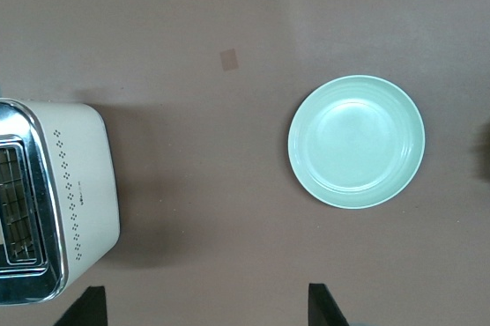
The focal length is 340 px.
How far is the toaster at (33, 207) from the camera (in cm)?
40.8
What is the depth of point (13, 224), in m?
0.41
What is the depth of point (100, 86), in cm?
54.8
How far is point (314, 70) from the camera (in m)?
0.52
